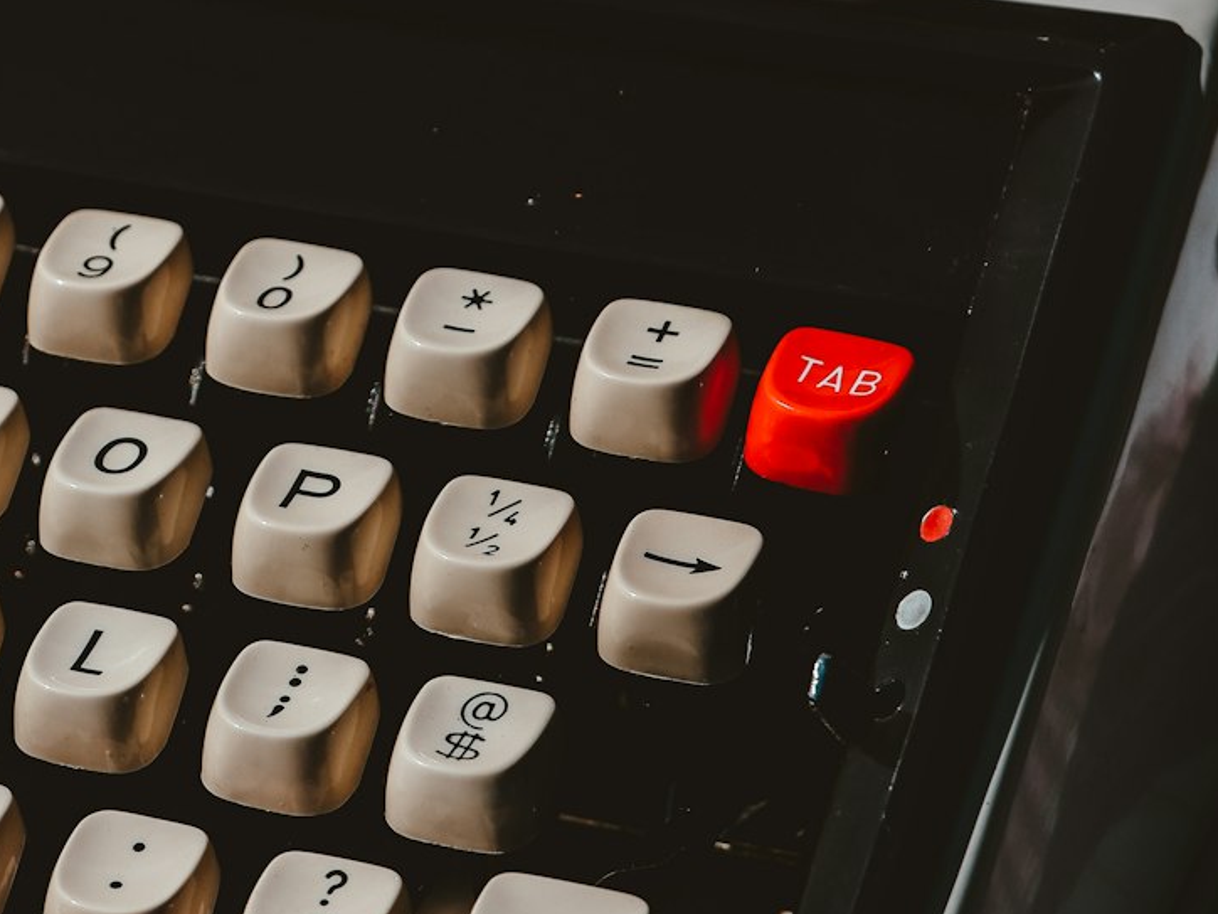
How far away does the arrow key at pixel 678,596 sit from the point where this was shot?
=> Looks like 30.3 centimeters.
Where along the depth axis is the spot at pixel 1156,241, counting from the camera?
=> The spot at pixel 1156,241 sits about 30.5 centimeters away.
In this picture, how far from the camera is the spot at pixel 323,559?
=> Around 31.3 centimeters.
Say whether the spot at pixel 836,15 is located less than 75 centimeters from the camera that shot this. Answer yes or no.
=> yes
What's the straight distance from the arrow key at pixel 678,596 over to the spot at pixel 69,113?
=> They're about 7.4 centimeters apart.
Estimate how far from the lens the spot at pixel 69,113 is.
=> Looks like 33.4 centimeters.
